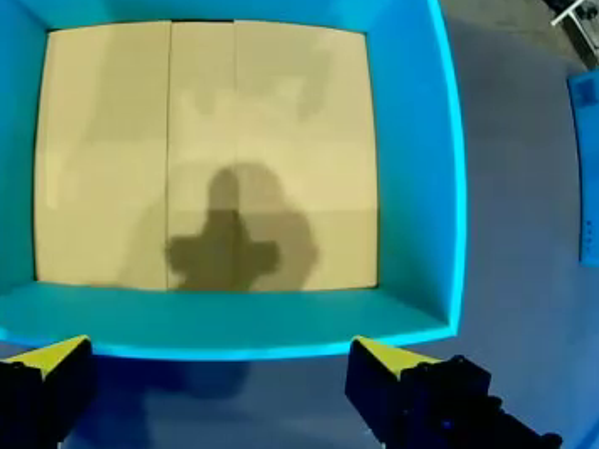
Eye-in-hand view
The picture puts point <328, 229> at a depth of 35 centimeters.
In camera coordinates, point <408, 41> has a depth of 27 centimeters.
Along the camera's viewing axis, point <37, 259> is 29 centimeters out.
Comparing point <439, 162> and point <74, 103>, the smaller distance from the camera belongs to point <439, 162>.
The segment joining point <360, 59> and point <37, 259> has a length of 40 centimeters.
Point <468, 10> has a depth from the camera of 129 centimeters.
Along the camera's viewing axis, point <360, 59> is 35 centimeters out.
